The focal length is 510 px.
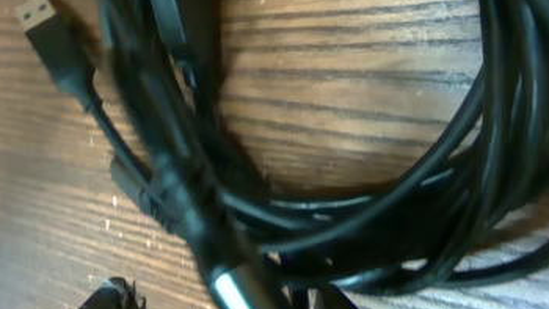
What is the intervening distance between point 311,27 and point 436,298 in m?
0.074

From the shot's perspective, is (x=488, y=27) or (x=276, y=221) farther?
(x=276, y=221)

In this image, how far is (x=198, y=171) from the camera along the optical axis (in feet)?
0.295

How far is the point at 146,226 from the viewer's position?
17.5 centimetres

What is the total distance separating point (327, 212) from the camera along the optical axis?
0.434ft

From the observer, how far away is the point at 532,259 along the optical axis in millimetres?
112

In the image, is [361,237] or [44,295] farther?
[44,295]

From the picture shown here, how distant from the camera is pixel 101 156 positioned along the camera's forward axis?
0.179 meters

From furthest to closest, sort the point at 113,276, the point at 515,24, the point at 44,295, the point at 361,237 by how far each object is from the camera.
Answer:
the point at 44,295, the point at 113,276, the point at 361,237, the point at 515,24

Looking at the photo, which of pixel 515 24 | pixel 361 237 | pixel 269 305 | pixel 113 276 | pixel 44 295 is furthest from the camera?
pixel 44 295

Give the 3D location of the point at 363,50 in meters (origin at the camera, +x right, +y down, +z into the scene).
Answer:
(0.021, -0.025, 0.124)

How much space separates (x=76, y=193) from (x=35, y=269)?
0.167ft

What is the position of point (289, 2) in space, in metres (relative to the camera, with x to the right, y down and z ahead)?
(0.004, -0.039, 0.130)

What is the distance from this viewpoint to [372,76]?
0.124 meters

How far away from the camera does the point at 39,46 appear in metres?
0.166

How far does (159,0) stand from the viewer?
0.121 meters

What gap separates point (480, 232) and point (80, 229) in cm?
14.6

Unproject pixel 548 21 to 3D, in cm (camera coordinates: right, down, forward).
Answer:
(4.7, -2.3, 9.1)

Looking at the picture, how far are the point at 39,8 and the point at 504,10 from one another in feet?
0.493

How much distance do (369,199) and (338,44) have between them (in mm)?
39

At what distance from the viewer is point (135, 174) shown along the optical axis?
163 millimetres

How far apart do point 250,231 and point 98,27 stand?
0.089 meters

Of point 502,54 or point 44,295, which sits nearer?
point 502,54
